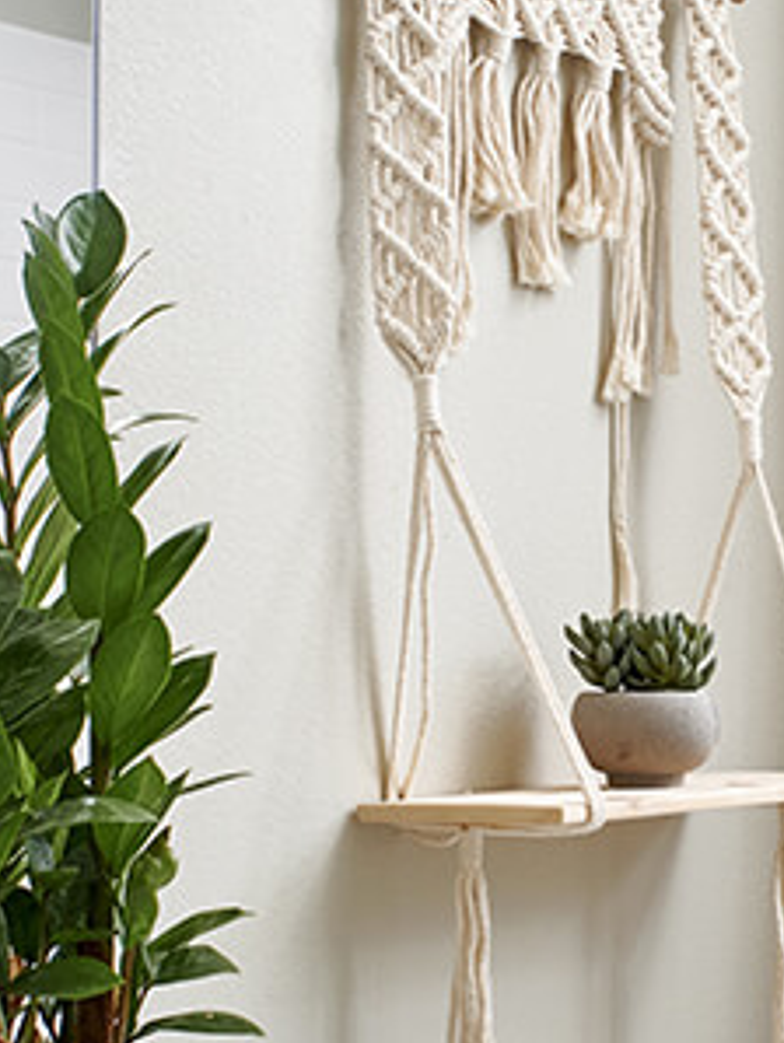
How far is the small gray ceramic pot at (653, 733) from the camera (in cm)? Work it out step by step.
Edges: (572, 728), (717, 728)
True size ~ 10.1 cm
Size in the image = 717 - 572 = 145 px
Focal length ~ 2580 px
Depth = focal length * true size / size in the image = 2580 * 10.1 / 145 = 179.7 cm
